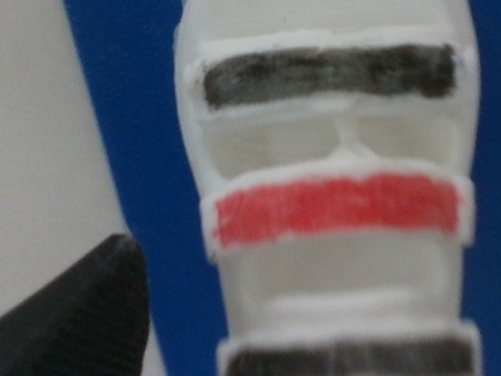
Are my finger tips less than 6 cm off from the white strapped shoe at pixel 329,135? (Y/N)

Y.

